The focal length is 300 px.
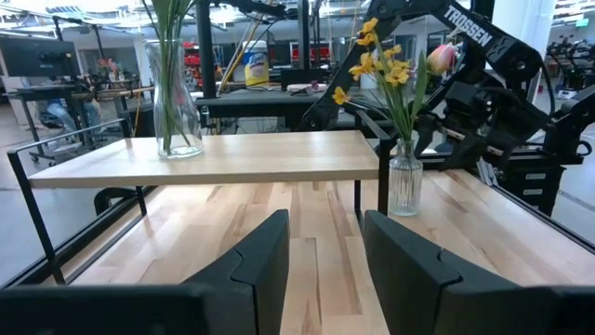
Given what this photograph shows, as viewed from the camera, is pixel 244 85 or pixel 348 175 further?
pixel 244 85

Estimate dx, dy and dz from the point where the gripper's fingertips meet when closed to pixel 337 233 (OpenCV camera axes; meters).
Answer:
(0.049, 0.081, 0.375)

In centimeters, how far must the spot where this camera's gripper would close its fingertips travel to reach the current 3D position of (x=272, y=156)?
27.1

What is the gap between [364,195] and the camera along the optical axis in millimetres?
609

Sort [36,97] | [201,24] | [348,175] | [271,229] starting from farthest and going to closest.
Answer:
[36,97]
[201,24]
[348,175]
[271,229]

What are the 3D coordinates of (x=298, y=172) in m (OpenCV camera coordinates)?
(-0.001, 0.002, 0.318)

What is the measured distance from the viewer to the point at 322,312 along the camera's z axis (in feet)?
1.084

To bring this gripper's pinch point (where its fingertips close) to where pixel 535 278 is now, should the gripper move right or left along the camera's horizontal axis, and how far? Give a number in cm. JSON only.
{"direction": "right", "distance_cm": 27.6}

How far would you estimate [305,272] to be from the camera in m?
0.395

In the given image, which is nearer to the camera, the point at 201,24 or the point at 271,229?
the point at 271,229

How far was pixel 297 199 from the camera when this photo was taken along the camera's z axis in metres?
0.609

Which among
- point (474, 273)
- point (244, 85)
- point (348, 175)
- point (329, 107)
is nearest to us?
point (474, 273)

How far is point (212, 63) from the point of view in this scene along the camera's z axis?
1106mm

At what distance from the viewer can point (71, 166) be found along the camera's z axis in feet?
1.248

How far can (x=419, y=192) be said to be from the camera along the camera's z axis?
526mm

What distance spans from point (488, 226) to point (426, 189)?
0.533 ft

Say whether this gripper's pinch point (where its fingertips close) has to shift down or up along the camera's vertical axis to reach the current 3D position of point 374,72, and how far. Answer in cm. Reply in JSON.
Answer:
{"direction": "up", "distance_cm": 18.0}

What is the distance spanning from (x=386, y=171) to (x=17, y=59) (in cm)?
459.0

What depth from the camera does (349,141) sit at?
0.426 m

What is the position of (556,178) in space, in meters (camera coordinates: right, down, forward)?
(0.628, 0.019, 0.730)

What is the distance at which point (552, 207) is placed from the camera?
747 mm

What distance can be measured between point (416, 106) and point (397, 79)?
5.4cm

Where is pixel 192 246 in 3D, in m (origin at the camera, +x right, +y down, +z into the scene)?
(-0.165, 0.116, 0.463)

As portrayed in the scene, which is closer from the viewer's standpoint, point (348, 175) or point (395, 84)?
point (348, 175)

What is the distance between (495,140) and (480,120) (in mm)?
39

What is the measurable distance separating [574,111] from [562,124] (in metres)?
0.035

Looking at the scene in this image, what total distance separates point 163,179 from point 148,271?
0.163m
